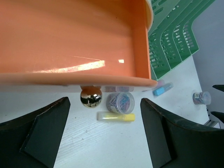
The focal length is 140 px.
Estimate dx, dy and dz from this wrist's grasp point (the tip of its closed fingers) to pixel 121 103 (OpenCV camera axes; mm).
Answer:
(36, 30, 205)

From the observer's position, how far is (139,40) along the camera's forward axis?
0.207 metres

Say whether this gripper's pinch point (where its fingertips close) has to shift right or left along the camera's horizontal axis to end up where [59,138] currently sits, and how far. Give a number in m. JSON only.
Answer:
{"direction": "left", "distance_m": 0.040}

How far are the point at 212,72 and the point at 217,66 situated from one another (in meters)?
0.038

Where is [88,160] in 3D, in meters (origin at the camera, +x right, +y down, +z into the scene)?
(-0.052, 0.184, 0.336)

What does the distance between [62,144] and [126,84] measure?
26.2cm

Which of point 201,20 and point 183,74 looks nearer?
point 183,74

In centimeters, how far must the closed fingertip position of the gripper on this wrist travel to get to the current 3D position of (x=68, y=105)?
4.0

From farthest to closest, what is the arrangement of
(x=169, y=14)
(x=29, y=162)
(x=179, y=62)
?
1. (x=179, y=62)
2. (x=169, y=14)
3. (x=29, y=162)

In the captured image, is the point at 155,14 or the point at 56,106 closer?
the point at 56,106

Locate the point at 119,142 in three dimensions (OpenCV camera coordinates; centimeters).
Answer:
(2.8, 16.4, 39.0)

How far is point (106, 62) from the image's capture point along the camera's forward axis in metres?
0.187

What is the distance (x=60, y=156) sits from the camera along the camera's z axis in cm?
30.3

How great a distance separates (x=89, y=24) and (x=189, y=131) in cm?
16.3

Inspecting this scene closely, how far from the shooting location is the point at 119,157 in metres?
0.385

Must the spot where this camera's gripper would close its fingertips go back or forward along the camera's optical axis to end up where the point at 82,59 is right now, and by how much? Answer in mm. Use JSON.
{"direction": "forward", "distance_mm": 19}

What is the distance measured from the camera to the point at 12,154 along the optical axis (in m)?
0.066

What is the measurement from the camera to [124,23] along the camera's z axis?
210mm

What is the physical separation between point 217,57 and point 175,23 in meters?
0.414

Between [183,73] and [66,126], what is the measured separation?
56.4 cm

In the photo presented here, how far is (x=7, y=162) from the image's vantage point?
66 mm

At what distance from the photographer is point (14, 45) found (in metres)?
0.130

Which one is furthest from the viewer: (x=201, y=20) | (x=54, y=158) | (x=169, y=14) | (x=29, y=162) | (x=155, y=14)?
(x=201, y=20)

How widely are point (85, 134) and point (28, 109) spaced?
0.472ft

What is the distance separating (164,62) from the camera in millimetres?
430

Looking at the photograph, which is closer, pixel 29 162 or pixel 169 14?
pixel 29 162

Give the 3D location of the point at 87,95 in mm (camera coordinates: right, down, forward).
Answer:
(-22, 9, 133)
